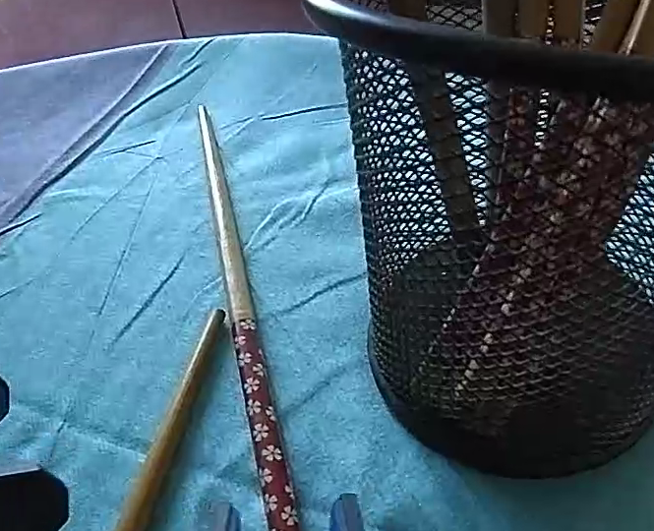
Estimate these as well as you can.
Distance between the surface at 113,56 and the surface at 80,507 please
It comes to 288 millimeters.
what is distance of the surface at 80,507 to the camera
Approximately 133 millimeters.
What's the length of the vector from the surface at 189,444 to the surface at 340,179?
The distance is about 119 millimeters.
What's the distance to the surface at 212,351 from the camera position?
It's about 169 millimeters away.
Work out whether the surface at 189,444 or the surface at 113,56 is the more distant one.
The surface at 113,56, it's more distant.
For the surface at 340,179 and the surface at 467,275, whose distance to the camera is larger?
The farther one is the surface at 340,179.
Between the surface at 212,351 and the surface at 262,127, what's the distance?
126 millimeters or so.
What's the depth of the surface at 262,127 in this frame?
Looks like 261 millimeters.
